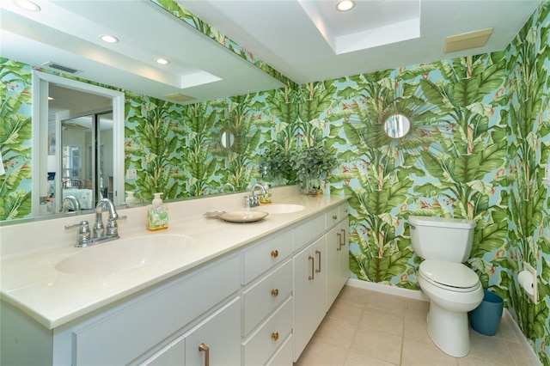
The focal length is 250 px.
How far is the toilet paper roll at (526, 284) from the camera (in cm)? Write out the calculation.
Edges: (525, 270), (529, 295)
True size ≈ 15.8 cm
Size in pixels = √((529 − 525)² + (295 − 270)²) = 25 px
Depth = focal length × true size ÷ size in pixels = 250 × 15.8 ÷ 25 = 158.0 cm
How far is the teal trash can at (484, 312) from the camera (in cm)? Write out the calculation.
Edges: (492, 291), (480, 334)
True size ≈ 32.0 cm
Size in pixels = √((492 − 480)² + (334 − 291)²) = 45 px
Depth = focal length × true size ÷ size in pixels = 250 × 32.0 ÷ 45 = 177.8 cm
